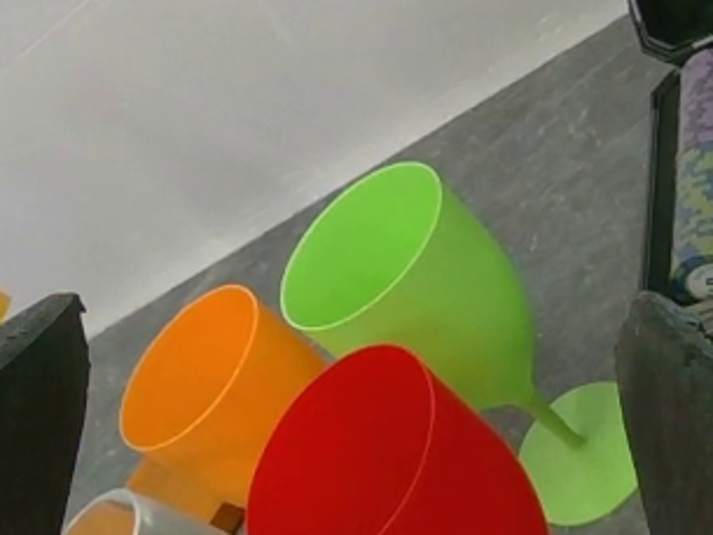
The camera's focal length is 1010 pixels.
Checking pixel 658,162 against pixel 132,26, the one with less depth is pixel 658,162.
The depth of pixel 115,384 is 87.2 cm.
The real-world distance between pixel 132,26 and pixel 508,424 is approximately 44.0 cm.
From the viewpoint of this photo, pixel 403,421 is 35.6 cm away.
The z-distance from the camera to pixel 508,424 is 52.7 cm.
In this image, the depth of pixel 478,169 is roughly 69.4 cm.
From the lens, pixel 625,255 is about 54.3 cm away.
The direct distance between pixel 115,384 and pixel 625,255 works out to 49.2 cm.
